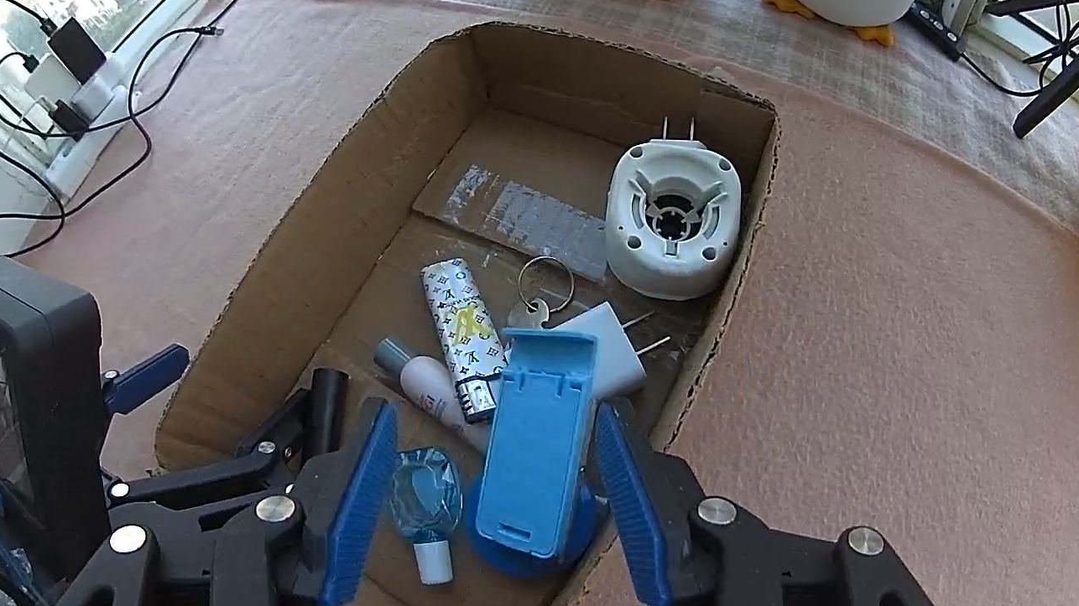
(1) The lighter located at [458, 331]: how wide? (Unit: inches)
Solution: 0.9 in.
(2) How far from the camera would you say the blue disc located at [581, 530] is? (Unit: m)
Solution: 0.171 m.
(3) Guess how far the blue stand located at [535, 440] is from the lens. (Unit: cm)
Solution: 17.9 cm.
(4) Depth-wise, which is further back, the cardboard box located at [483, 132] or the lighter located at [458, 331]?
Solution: The cardboard box.
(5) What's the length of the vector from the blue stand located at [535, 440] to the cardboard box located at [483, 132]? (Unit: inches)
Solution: 6.9 in.
